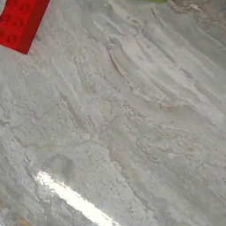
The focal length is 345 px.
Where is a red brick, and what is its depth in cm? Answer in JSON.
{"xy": [21, 17], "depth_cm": 32.1}
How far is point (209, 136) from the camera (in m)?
0.277
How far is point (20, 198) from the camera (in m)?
0.313
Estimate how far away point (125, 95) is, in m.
0.302
